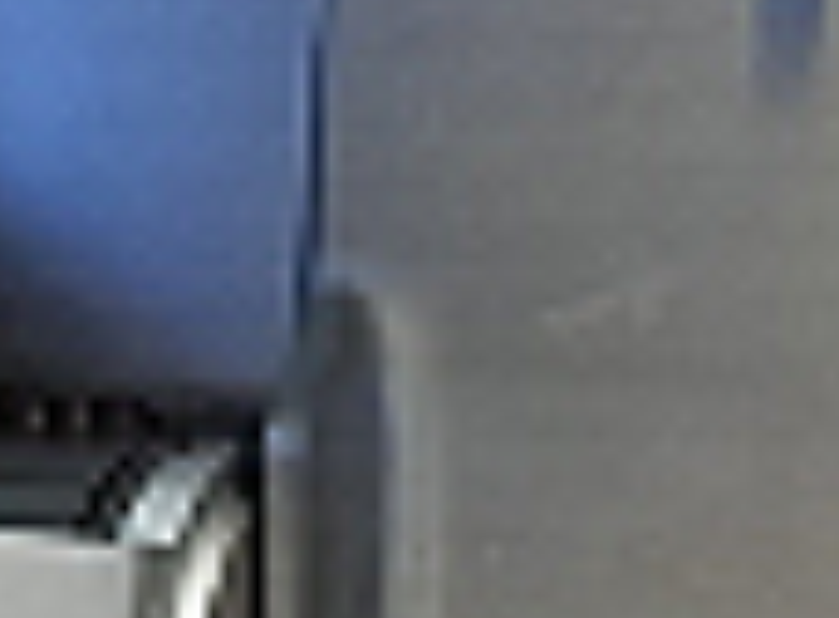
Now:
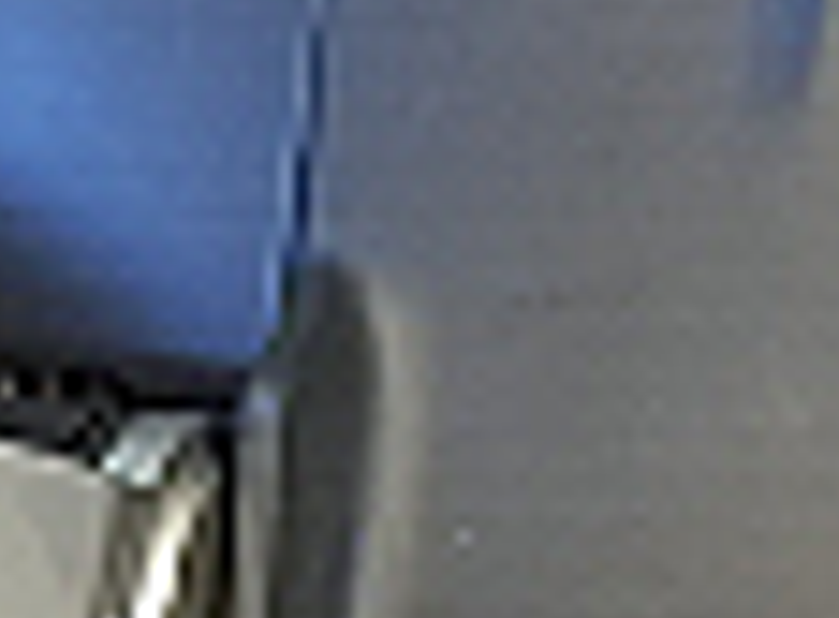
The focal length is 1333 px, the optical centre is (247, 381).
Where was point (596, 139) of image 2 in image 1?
[601, 145]
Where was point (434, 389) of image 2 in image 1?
[449, 406]
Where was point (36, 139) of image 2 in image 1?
[43, 163]
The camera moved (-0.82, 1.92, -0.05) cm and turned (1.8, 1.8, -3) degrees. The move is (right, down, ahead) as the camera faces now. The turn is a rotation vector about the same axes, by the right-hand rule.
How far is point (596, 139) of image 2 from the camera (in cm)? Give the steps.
In image 1: (601, 145)
Lens distortion: small
With the camera's turn undone = (601, 145) rotated by (-1.8, -1.8, 3) degrees = (566, 207)
Disparity in y = 207 - 139 = 68 px
Pixels from centre = 207 - 381 = -174 px
Depth = (focal length * move down - pixels from centre * move ahead) / disparity = (1333 * 1.92 - (-174) * (-0.05)) / 68 = (2559.36 - 8.7) / 68 = 2550.66 / 68 = 37.5 cm
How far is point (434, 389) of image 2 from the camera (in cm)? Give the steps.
In image 1: (449, 406)
Lens distortion: small
With the camera's turn undone = (449, 406) rotated by (-1.8, -1.8, 3) degrees = (404, 457)
Disparity in y = 457 - 389 = 68 px
Pixels from centre = 457 - 381 = 76 px
Depth = (focal length * move down - pixels from centre * move ahead) / disparity = (1333 * 1.92 - 76 * (-0.05)) / 68 = (2559.36 - (-3.8)) / 68 = 2563.16 / 68 = 37.7 cm
